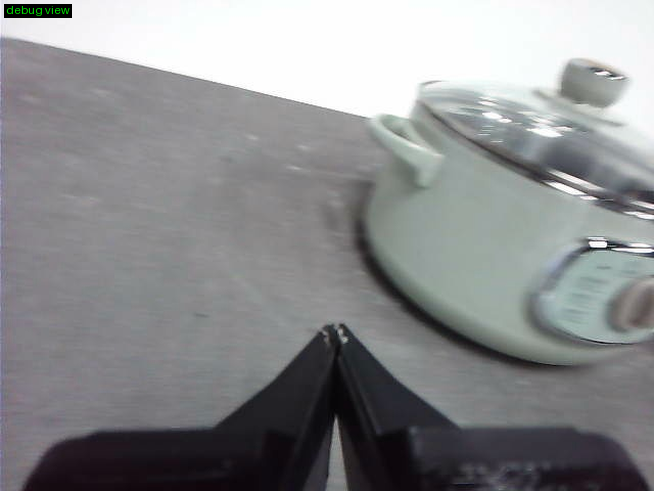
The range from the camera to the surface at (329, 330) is 12.4cm.
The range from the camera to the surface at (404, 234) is 33.9cm.
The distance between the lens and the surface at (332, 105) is 78.3cm.
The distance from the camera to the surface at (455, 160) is 29.8cm.
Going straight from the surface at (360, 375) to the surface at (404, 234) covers 24.9cm.
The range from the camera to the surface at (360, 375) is 9.7cm.
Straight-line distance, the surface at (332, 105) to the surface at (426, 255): 52.4cm.
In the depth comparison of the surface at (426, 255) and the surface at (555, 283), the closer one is the surface at (555, 283).
